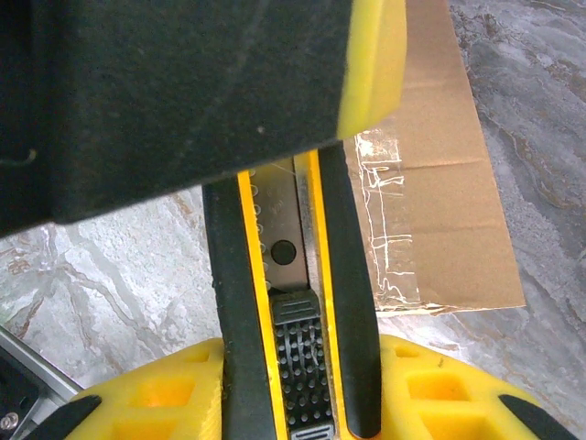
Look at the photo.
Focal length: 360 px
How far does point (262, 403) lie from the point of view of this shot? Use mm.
73

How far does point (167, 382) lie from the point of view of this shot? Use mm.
68

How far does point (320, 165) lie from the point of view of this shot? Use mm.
76

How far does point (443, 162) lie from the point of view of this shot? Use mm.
178

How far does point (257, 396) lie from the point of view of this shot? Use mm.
73

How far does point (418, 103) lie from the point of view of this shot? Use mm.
188

